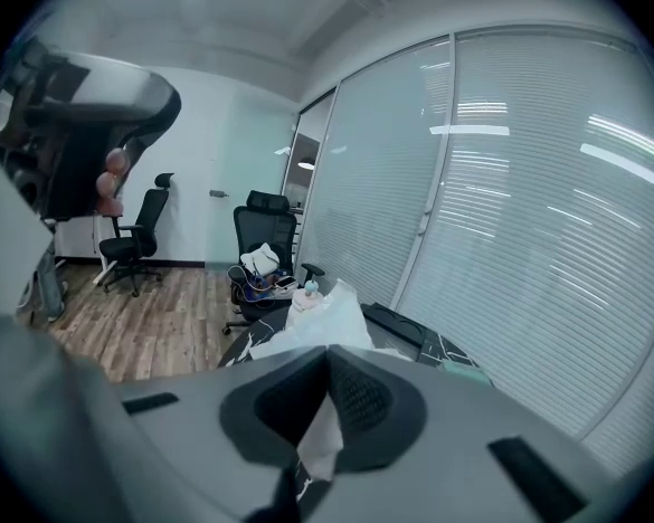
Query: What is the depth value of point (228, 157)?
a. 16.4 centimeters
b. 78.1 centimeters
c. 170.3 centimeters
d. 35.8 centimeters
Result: c. 170.3 centimeters
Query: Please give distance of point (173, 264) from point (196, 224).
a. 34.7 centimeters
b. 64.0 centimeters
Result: b. 64.0 centimeters
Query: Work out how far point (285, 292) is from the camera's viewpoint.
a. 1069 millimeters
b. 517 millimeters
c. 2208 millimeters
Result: a. 1069 millimeters
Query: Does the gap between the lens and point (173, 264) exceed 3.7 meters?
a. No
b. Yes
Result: a. No
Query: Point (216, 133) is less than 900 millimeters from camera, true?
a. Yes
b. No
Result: b. No
